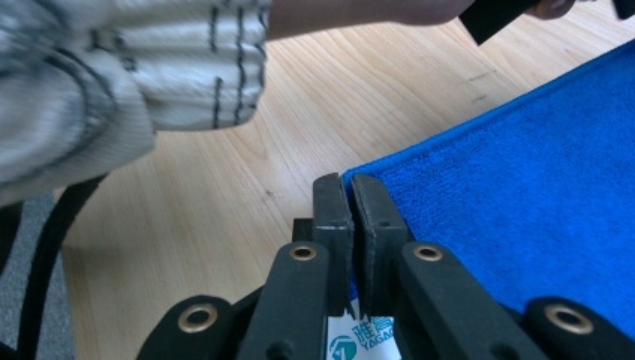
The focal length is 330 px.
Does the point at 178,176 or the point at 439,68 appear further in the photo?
the point at 439,68

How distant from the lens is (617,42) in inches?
11.76

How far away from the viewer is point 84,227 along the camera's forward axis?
7.41 inches

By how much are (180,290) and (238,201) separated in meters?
0.058

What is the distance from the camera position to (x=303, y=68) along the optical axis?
0.276 m

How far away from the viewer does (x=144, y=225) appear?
18.9 centimetres

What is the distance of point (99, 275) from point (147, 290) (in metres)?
0.029

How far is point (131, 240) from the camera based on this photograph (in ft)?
0.603

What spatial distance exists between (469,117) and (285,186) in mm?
147

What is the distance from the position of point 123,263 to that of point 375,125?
181 mm

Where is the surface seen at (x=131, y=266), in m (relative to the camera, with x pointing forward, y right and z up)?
(0.175, -0.100, -0.047)

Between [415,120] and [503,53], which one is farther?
[503,53]

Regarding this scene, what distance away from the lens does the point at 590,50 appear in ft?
0.959

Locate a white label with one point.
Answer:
(360,338)

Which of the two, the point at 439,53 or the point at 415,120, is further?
the point at 439,53

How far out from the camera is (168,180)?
8.20 inches

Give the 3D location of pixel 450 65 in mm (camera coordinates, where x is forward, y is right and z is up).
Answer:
(279, 114, 98)

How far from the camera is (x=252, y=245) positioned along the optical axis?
182 millimetres
